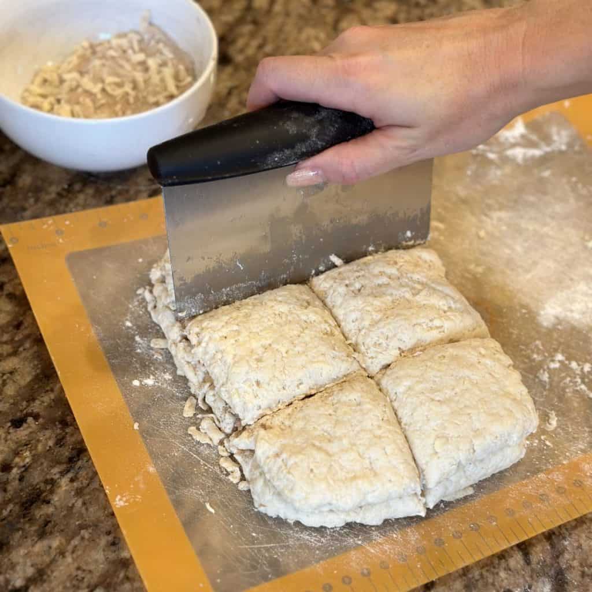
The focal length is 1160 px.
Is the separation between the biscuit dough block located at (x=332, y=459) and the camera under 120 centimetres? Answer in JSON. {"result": true}
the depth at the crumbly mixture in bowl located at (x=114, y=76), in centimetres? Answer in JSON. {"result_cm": 76.8}
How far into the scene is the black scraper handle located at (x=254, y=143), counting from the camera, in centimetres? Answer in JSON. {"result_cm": 59.3}
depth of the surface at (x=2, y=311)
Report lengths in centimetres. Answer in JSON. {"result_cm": 69.2}
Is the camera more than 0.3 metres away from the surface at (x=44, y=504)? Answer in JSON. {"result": true}
